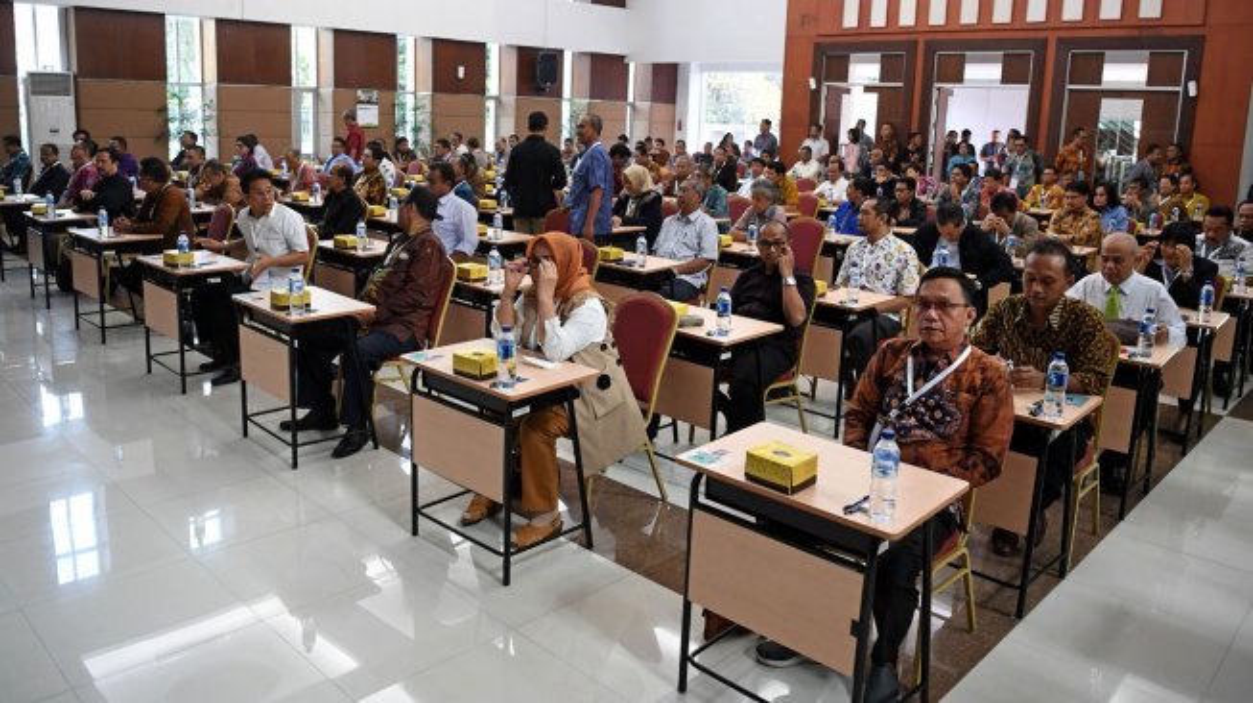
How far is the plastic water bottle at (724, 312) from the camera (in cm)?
518.2
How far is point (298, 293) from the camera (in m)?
5.277
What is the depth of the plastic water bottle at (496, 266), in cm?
661.5
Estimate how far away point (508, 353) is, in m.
4.113
